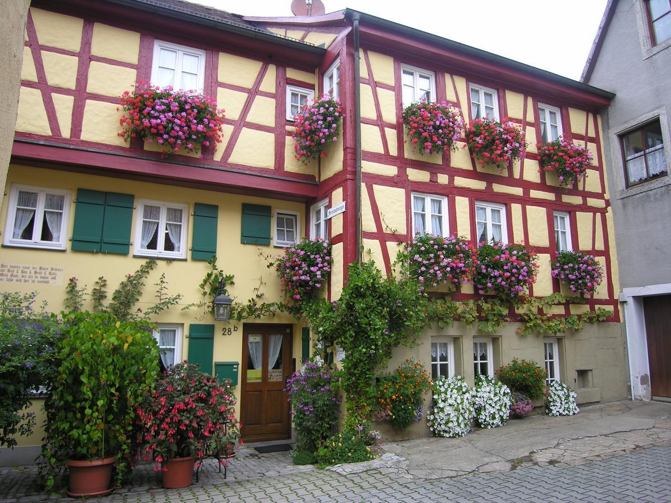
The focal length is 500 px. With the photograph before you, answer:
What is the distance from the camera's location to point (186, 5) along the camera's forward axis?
1105 cm

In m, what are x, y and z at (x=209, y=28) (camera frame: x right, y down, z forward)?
(-2.34, -4.15, 9.27)

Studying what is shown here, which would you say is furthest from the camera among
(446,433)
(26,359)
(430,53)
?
(430,53)

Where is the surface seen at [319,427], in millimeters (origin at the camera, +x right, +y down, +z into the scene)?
(-255, 2818, 7953)

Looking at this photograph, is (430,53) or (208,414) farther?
(430,53)

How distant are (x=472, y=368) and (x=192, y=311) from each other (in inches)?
207

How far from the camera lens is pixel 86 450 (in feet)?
18.7

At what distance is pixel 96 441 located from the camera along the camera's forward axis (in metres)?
5.73

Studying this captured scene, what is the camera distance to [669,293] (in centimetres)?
1028

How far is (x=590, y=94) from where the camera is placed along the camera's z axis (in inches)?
463

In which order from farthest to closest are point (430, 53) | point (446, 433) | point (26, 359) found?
1. point (430, 53)
2. point (446, 433)
3. point (26, 359)

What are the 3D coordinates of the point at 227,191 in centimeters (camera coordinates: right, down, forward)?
(-210, -115, 964)

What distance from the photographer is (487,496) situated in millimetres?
5434

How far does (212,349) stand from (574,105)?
32.5 feet

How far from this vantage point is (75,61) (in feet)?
27.8

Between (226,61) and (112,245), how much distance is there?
160 inches

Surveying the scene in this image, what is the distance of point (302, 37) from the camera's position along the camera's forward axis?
1104 cm

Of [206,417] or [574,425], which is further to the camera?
[574,425]

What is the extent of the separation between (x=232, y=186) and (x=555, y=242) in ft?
22.8

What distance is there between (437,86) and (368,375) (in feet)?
19.6

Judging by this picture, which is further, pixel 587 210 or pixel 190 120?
pixel 587 210

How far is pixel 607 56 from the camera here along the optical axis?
484 inches

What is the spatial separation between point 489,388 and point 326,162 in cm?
518
